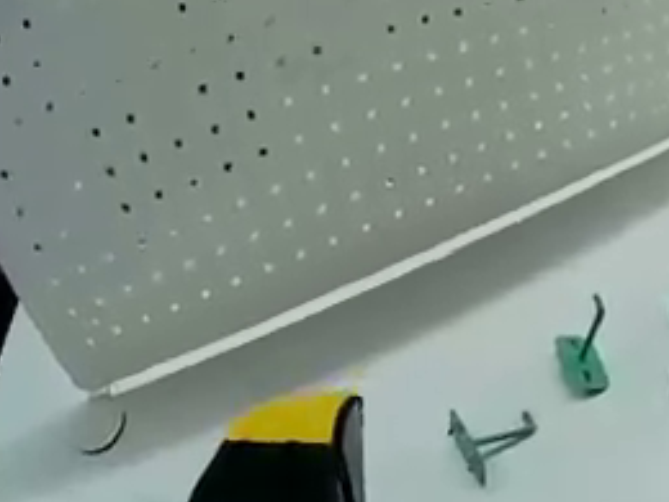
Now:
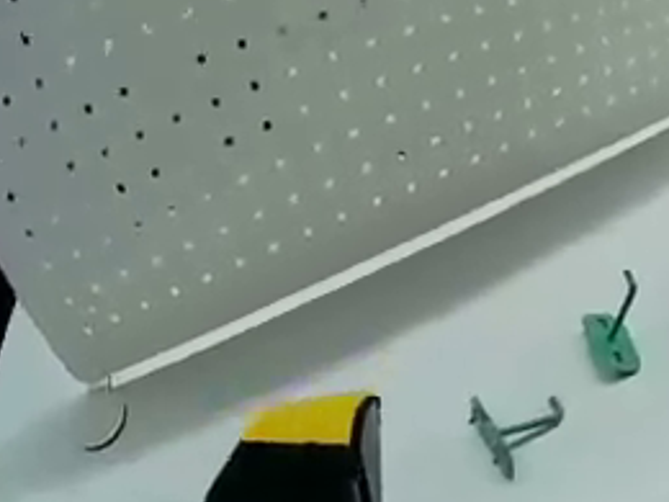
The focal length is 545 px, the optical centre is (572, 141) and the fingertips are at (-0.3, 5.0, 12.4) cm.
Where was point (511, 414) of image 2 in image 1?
[486, 425]
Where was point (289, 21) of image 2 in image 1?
[286, 54]
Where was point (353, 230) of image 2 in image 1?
[343, 253]
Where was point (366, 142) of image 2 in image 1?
[356, 171]
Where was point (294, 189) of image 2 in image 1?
[289, 213]
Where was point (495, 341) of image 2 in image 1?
[471, 360]
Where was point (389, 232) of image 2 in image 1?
[376, 256]
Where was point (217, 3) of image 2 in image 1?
[218, 36]
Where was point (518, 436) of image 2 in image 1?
[492, 446]
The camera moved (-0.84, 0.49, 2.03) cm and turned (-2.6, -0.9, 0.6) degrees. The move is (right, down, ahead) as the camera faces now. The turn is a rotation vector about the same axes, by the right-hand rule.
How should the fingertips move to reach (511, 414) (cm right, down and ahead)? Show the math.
In image 1: (486, 425)
Lens distortion: too large to triangulate
Depth by eye ≈ 24.6 cm
Right of the camera ≈ -3.0 cm
Down from the camera ≈ 13.6 cm
From the fingertips = (right, down, depth) - fingertips = (-3.0, 13.6, 24.6) - (-0.3, 5.0, 12.4) = (-2.7, 8.6, 12.2) cm
Would closing now pinch that exact spot? no
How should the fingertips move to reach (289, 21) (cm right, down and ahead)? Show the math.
In image 1: (286, 54)
Lens distortion: too large to triangulate
Depth by eye ≈ 27.7 cm
Right of the camera ≈ -16.2 cm
Down from the camera ≈ -6.9 cm
From the fingertips = (right, down, depth) - fingertips = (-16.2, -6.9, 27.7) - (-0.3, 5.0, 12.4) = (-15.9, -11.9, 15.3) cm
Would closing now pinch that exact spot? no
